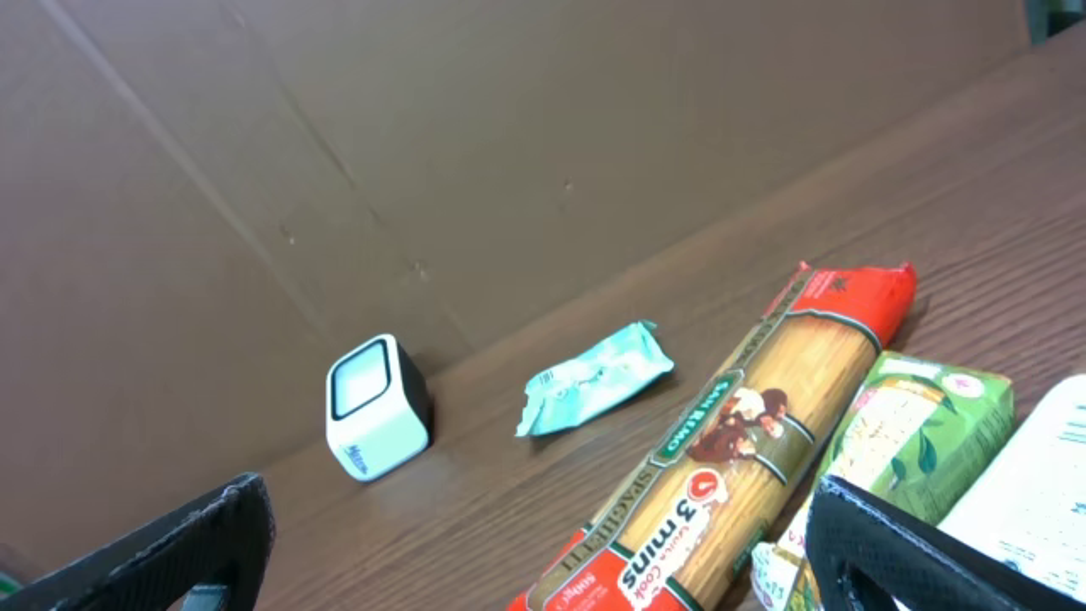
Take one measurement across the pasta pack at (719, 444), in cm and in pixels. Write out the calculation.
True size ~ 7.6 cm
Edges: (683, 414), (785, 501)
Apparent size = sqrt((785 - 683)**2 + (501 - 414)**2) = 134 px
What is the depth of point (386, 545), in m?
0.44
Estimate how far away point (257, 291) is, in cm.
65.3
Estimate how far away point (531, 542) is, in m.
0.36
